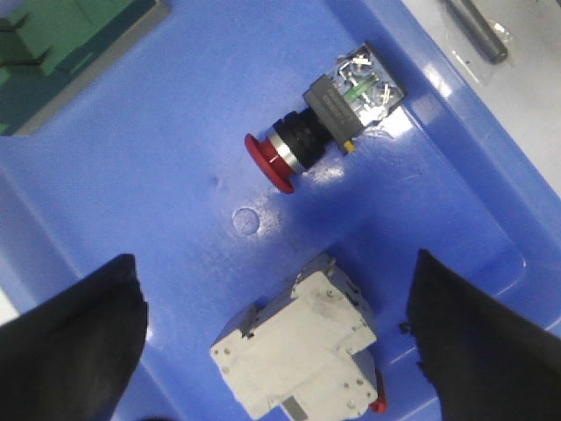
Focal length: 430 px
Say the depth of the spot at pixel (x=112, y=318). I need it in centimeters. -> 9.0 cm
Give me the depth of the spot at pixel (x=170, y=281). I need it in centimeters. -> 25.9 cm
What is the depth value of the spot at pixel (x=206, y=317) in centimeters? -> 25.5 cm
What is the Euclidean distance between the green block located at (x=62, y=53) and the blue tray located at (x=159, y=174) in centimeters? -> 8.0 cm
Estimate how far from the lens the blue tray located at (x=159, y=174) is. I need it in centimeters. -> 25.6 cm
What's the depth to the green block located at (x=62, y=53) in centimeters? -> 22.7 cm
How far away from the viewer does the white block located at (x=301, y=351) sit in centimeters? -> 21.1 cm
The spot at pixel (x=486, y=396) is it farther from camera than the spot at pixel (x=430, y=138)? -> No
